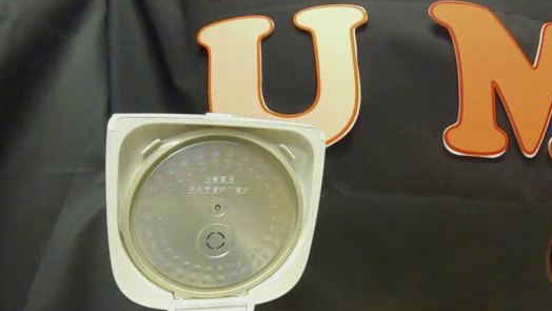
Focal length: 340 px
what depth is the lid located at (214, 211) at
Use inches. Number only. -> 13.6
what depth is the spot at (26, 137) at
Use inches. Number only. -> 21.4
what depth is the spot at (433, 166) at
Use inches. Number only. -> 19.8
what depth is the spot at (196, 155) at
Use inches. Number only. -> 13.1
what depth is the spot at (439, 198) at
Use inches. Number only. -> 19.9
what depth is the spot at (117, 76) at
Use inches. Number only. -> 29.6
